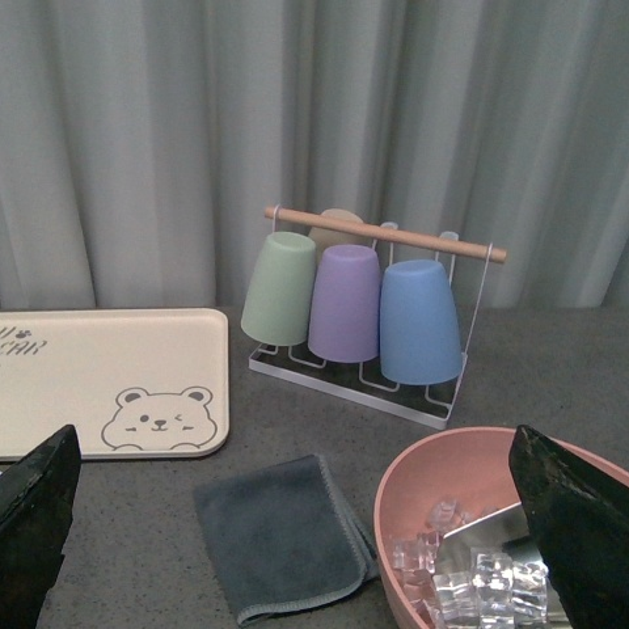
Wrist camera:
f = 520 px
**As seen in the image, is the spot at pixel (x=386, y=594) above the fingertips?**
no

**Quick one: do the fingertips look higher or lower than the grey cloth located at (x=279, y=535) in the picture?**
higher

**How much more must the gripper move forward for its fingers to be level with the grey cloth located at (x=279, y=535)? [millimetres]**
201 millimetres

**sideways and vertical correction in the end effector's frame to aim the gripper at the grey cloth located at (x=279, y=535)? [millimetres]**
right by 22 millimetres, down by 290 millimetres

